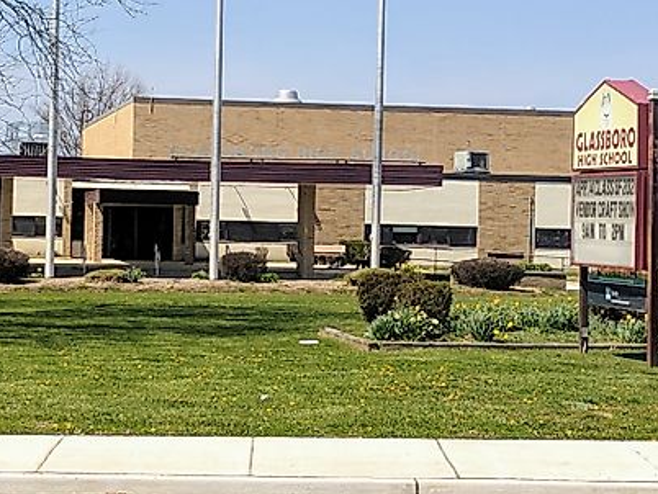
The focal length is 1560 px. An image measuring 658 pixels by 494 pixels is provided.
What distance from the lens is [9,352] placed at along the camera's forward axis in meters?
19.4

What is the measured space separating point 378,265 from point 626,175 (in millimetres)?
25778

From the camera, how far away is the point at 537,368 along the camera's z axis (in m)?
17.6

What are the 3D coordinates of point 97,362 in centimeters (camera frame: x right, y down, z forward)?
(-271, 135, 1822)

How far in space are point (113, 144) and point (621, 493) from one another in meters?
59.3

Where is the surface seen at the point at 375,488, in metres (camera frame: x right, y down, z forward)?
(0.31, 1.63, 10.66)

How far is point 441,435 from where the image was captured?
12.8 meters

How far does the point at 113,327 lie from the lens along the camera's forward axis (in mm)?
23920

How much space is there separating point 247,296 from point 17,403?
20.8 metres

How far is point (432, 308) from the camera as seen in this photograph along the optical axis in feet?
69.2

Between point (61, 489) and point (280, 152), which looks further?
point (280, 152)

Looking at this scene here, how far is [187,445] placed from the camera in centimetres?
1208

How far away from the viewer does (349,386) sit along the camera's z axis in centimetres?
1582

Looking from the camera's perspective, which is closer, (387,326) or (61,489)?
(61,489)

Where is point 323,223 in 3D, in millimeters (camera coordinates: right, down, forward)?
(-232, -945, 62045)

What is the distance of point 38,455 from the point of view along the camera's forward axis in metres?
11.5

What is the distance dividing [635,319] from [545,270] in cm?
3104

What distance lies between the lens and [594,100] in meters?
19.1

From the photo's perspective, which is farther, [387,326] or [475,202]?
[475,202]

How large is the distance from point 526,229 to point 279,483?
53663 millimetres

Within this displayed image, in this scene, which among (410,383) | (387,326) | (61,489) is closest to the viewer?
(61,489)

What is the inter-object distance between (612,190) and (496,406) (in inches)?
202

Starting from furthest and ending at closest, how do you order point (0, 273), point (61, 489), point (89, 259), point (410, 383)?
point (89, 259) → point (0, 273) → point (410, 383) → point (61, 489)
